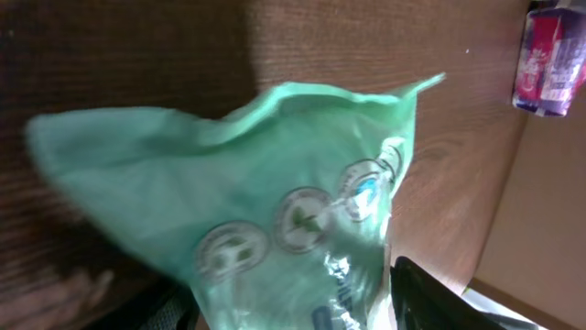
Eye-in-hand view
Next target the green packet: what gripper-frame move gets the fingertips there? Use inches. Left by 0.5 inches, then up by 1.2 inches, then back by 0.2 inches.
